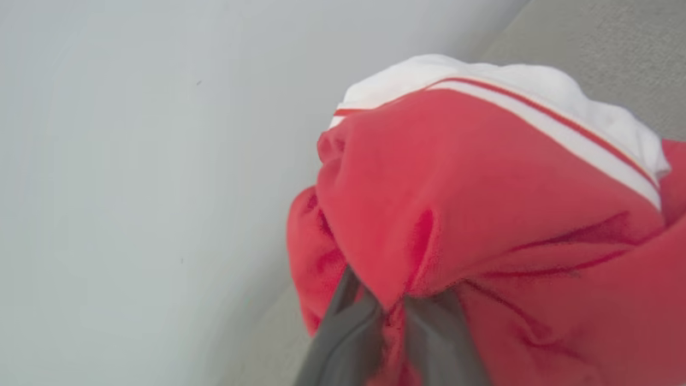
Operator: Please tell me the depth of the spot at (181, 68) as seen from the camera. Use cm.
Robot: 42.6 cm.
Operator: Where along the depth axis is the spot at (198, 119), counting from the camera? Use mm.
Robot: 463 mm.
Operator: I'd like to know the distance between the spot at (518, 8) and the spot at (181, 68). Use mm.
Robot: 465 mm.
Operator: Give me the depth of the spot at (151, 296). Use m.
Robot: 0.574 m.
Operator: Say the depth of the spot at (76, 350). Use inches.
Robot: 22.1 in.
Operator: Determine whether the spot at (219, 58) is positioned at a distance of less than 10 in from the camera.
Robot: No.
